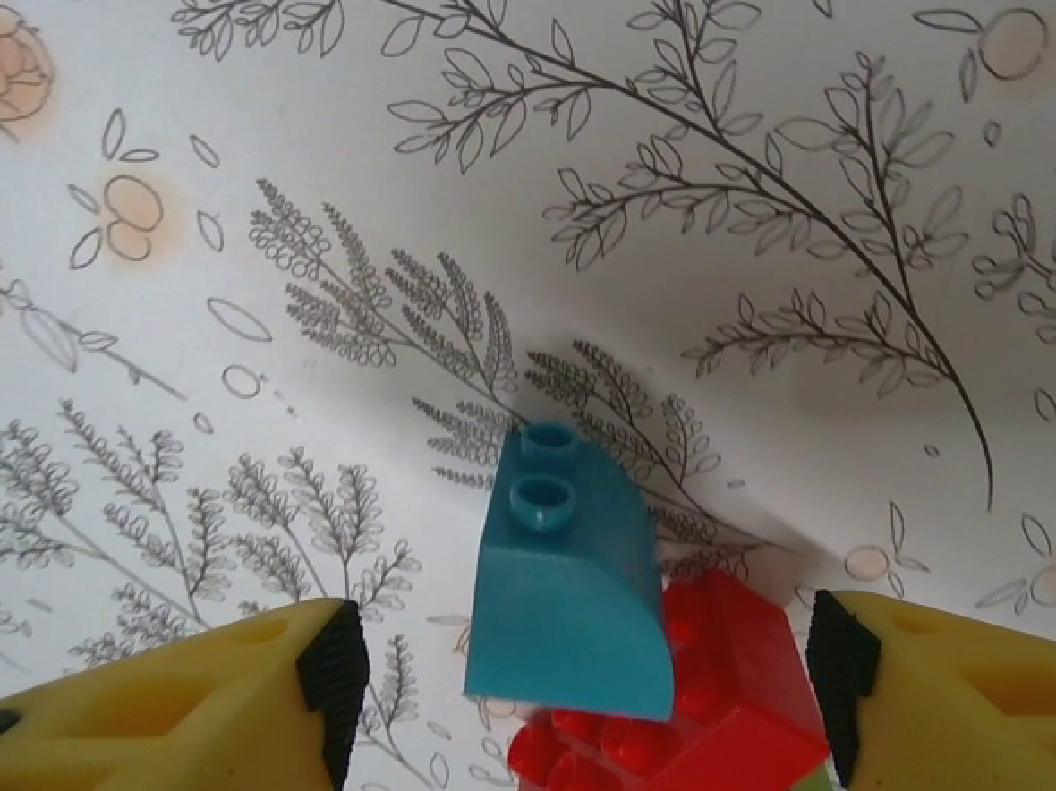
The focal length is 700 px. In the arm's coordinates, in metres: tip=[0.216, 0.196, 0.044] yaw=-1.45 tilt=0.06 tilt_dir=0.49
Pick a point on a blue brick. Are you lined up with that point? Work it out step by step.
Blue brick: pixel (566, 629)
Going straight down, the gripper lands at: (586, 610)
Error right in the image ≈ -0.003 m
Error up in the image ≈ -0.003 m
Image right, in the arm's axes = (cos(yaw), sin(yaw)) = (cos(-1.45), sin(-1.45)) = (0.121, -0.993)
Image up, in the arm's axes = (-sin(yaw), cos(yaw)) = (0.993, 0.121)
Move = error right × image right + error up × image up = -0.003 × (0.121, -0.993) + (-0.003) × (0.993, 0.121) = (-0.003, 0.003) m
Goal = tip + move = (0.216, 0.196) + (-0.003, 0.003) = (0.213, 0.199) m
Length of the move = √((-0.003)² + 0.003²) = 0.004 m
Lined up (within 0.02 m)? 0.004 < 0.02, so yes
